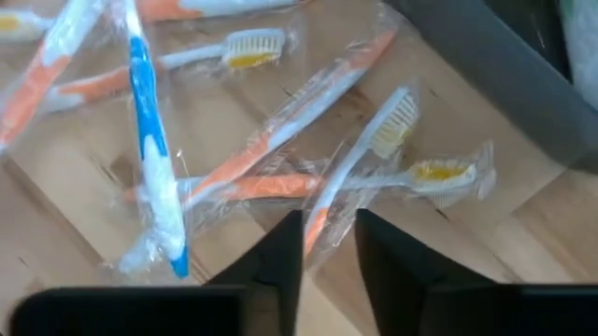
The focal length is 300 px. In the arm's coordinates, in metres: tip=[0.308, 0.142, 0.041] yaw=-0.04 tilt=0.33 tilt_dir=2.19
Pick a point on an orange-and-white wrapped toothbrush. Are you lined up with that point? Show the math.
Orange-and-white wrapped toothbrush: at (351, 157)
Where the gripper would land: (343, 196)
Gap right in the picture ≈ 0.004 m
Gap up in the picture ≈ 0.020 m
Picture right, in the arm's axes = (cos(yaw), sin(yaw)) = (cos(-0.04), sin(-0.04)) = (0.999, -0.040)
Picture up, in the arm's axes = (-sin(yaw), cos(yaw)) = (0.040, 0.999)
Move = gap right * picture right + gap up * picture up = 0.004 * (0.999, -0.040) + 0.020 * (0.040, 0.999) = (0.005, 0.020) m
Goal = tip + move = (0.308, 0.142) + (0.005, 0.020) = (0.313, 0.162) m
Length of the move = sqrt(0.005^2 + 0.020^2) = 0.021 m
Lined up (within 0.02 m)? 0.021 >= 0.02, so no
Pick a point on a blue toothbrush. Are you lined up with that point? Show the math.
Blue toothbrush: at (154, 168)
Where the gripper would land: (343, 196)
Gap right in the picture ≈ -0.090 m
Gap up in the picture ≈ 0.014 m
Picture right, in the arm's axes = (cos(yaw), sin(yaw)) = (cos(-0.04), sin(-0.04)) = (0.999, -0.040)
Picture up, in the arm's axes = (-sin(yaw), cos(yaw)) = (0.040, 0.999)
Move = gap right * picture right + gap up * picture up = -0.090 * (0.999, -0.040) + 0.014 * (0.040, 0.999) = (-0.089, 0.018) m
Goal = tip + move = (0.308, 0.142) + (-0.089, 0.018) = (0.219, 0.160) m
Length of the move = sqrt((-0.089)^2 + 0.018^2) = 0.091 m
Lined up (within 0.02 m)? 0.091 >= 0.02, so no
